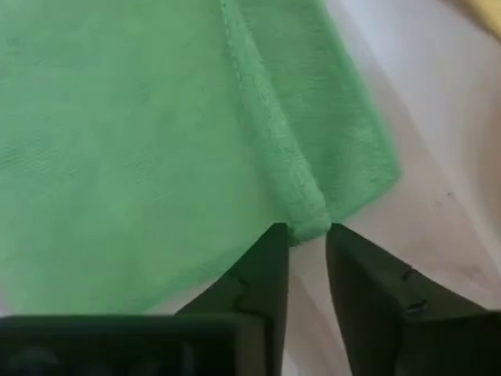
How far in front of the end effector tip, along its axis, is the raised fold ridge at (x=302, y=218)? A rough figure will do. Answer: 0.03 metres
